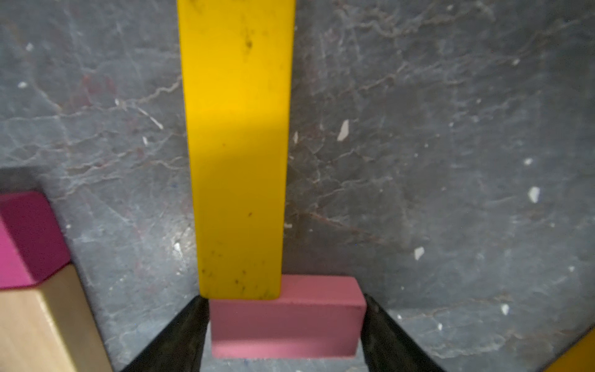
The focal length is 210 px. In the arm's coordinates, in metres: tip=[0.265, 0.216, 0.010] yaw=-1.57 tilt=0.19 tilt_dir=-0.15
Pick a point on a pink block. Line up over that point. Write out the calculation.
Pink block: pixel (304, 324)
Going straight down, the gripper lands at: (289, 305)
Gap right in the picture ~ 0.006 m
Gap up in the picture ~ 0.004 m
Picture right, in the arm's axes = (cos(yaw), sin(yaw)) = (cos(-1.57), sin(-1.57)) = (0.001, -1.000)
Picture up, in the arm's axes = (-sin(yaw), cos(yaw)) = (1.000, 0.001)
Move = gap right * picture right + gap up * picture up = 0.006 * (0.001, -1.000) + 0.004 * (1.000, 0.001) = (0.004, -0.006) m
Target = tip + move = (0.265, 0.216) + (0.004, -0.006) = (0.269, 0.210) m
Distance to move = sqrt(0.004**2 + (-0.006)**2) = 0.007 m
Lined up before moving (within 0.02 m)? 0.007 < 0.02, so yes
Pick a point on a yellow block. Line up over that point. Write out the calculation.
Yellow block: pixel (236, 35)
Going straight down, the gripper lands at: (289, 305)
Gap right in the picture ~ -0.014 m
Gap up in the picture ~ 0.095 m
Picture right, in the arm's axes = (cos(yaw), sin(yaw)) = (cos(-1.57), sin(-1.57)) = (0.001, -1.000)
Picture up, in the arm's axes = (-sin(yaw), cos(yaw)) = (1.000, 0.001)
Move = gap right * picture right + gap up * picture up = -0.014 * (0.001, -1.000) + 0.095 * (1.000, 0.001) = (0.095, 0.014) m
Target = tip + move = (0.265, 0.216) + (0.095, 0.014) = (0.360, 0.230) m
Distance to move = sqrt(0.095**2 + 0.014**2) = 0.096 m
Lined up before moving (within 0.02 m)? 0.096 >= 0.02, so no
